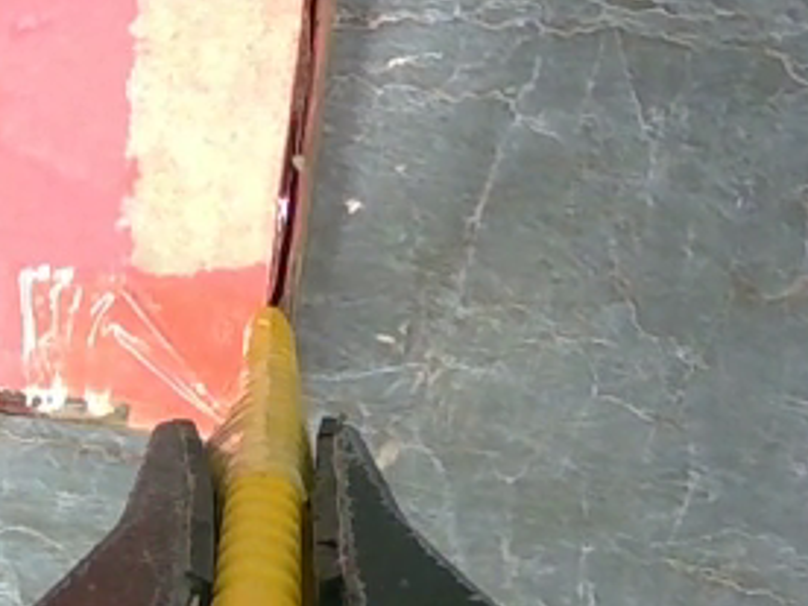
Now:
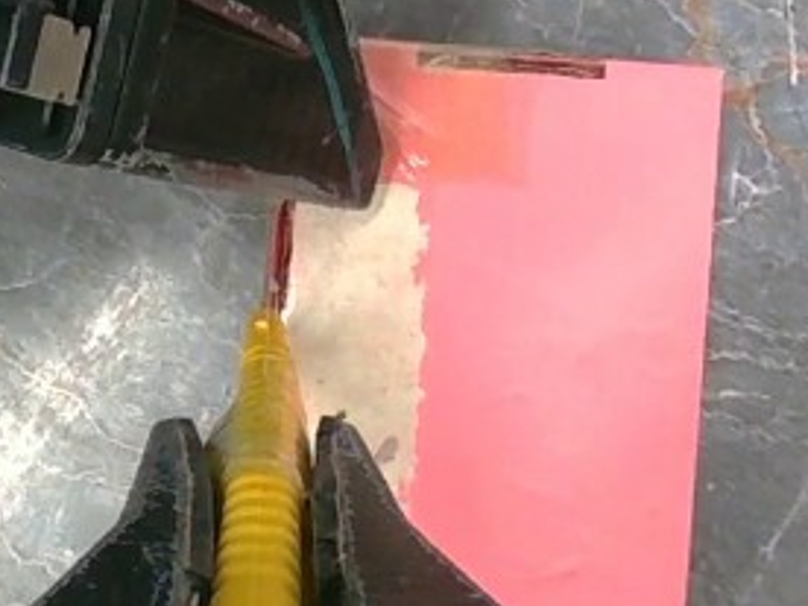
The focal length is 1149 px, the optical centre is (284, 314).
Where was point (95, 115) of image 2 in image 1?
moved
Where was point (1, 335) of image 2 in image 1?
out of view
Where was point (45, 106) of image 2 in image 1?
moved
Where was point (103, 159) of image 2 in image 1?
moved
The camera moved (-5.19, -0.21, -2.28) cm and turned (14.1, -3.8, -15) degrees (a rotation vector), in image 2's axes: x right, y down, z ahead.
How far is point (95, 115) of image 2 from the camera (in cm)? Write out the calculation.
In image 1: it moved, so can't triangulate
Depth ≈ 13.4 cm
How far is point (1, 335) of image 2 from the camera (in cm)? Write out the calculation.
In image 1: out of view, so can't triangulate
Depth ≈ 24.6 cm
